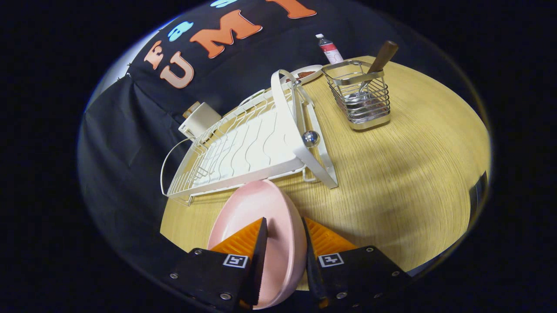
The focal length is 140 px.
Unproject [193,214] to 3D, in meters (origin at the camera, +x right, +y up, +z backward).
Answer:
(-0.224, -0.151, -0.285)

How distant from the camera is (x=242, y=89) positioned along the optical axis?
2.212 ft

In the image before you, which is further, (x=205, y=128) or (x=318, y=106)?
(x=205, y=128)

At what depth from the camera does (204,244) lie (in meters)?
0.205

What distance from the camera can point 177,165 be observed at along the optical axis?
0.835 meters

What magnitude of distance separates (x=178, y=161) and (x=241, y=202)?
3.109ft

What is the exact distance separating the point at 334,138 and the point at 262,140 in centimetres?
15.4

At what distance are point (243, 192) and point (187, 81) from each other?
2.961 feet

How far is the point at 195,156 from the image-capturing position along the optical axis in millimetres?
514

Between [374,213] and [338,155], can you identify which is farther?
[338,155]

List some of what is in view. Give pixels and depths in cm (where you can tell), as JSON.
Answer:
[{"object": "spoon", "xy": [376, 65]}, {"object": "white dish rack", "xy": [243, 148], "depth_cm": 31.9}, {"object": "wire basket", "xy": [362, 98]}, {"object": "pink plate", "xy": [252, 209]}, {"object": "small dish", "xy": [307, 73]}, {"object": "bottle", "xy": [329, 48]}]

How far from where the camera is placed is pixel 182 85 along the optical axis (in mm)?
604

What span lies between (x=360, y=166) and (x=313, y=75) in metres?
0.388

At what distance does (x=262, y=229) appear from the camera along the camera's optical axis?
0.118 m

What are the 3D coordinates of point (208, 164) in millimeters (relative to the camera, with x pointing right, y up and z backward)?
(-217, -9, -378)

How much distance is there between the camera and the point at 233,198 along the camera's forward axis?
0.207 metres

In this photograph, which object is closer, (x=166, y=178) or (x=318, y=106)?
(x=318, y=106)

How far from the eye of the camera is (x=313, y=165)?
0.114 meters
